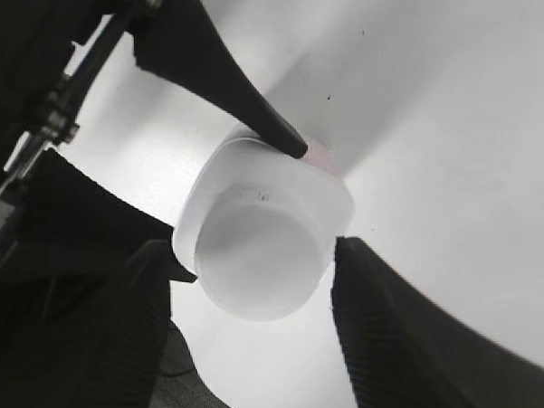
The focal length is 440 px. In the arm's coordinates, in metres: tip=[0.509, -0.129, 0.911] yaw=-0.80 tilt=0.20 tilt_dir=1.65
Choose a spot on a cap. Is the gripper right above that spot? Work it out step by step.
Cap: pixel (259, 260)
Going straight down, the gripper lands at: (257, 255)
Error right in the picture ≈ 0.001 m
Error up in the picture ≈ -0.001 m
Picture right, in the arm's axes = (cos(yaw), sin(yaw)) = (cos(-0.80), sin(-0.80)) = (0.697, -0.717)
Picture up, in the arm's axes = (-sin(yaw), cos(yaw)) = (0.717, 0.697)
Move = error right × picture right + error up × picture up = 0.001 × (0.697, -0.717) + (-0.001) × (0.717, 0.697) = (0.000, -0.001) m
Goal = tip + move = (0.509, -0.129) + (0.000, -0.001) = (0.509, -0.130) m
Distance to move = √(0.000² + (-0.001)²) = 0.001 m
Lined up (within 0.02 m)? 0.001 < 0.02, so yes
